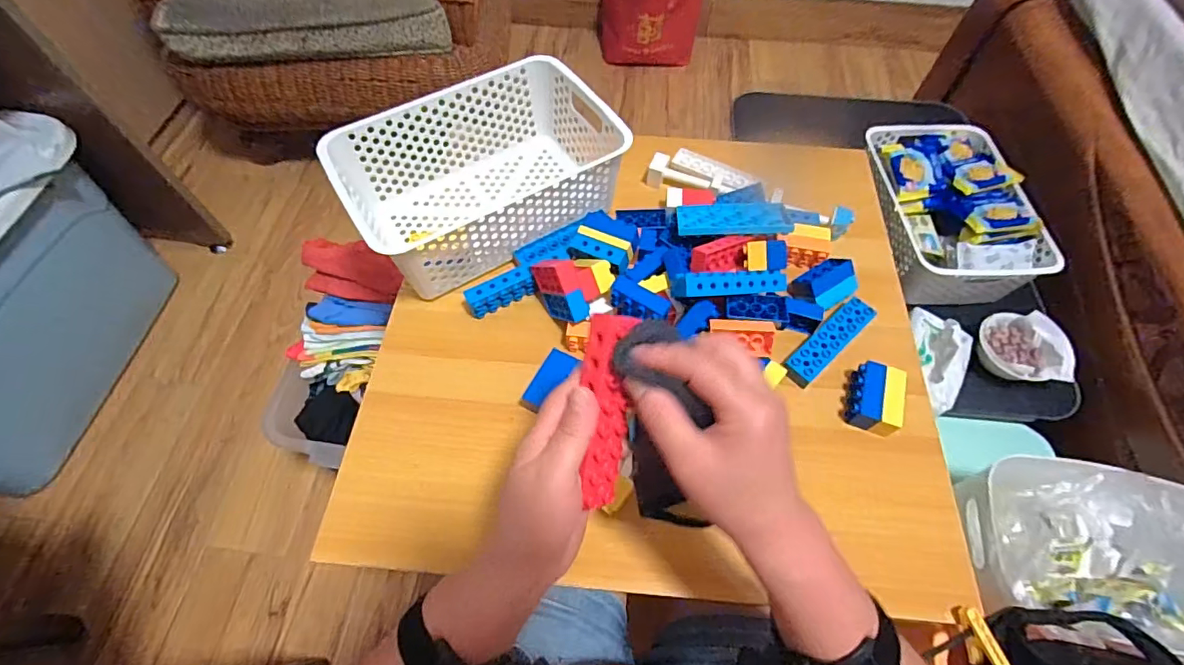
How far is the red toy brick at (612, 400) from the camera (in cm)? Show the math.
Edge pixels: (615, 314), (592, 510)
True size ~ 12.7 cm
Size in pixels = sqrt((615 - 592)**2 + (510 - 314)**2) = 197 px
Focal length ~ 500 px
Distance from the camera = focal length * true size / size in pixels = 500 * 12.7 / 197 = 32.2 cm
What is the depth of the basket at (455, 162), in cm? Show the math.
Edge pixels: (358, 233), (609, 106)
True size ~ 34.6 cm
Size in pixels = sqrt((609 - 358)**2 + (233 - 106)**2) = 281 px
Distance from the camera = focal length * true size / size in pixels = 500 * 34.6 / 281 = 61.6 cm
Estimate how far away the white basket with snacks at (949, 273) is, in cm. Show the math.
Edge pixels: (867, 130), (1063, 268)
True size ~ 38.6 cm
Size in pixels = sqrt((1063 - 867)**2 + (268 - 130)**2) = 240 px
Distance from the camera = focal length * true size / size in pixels = 500 * 38.6 / 240 = 80.4 cm
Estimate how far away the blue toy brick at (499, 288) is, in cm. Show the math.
Edge pixels: (466, 307), (532, 276)
True size ~ 8.3 cm
Size in pixels = sqrt((532 - 466)**2 + (307 - 276)**2) = 73 px
Distance from the camera = focal length * true size / size in pixels = 500 * 8.3 / 73 = 56.8 cm
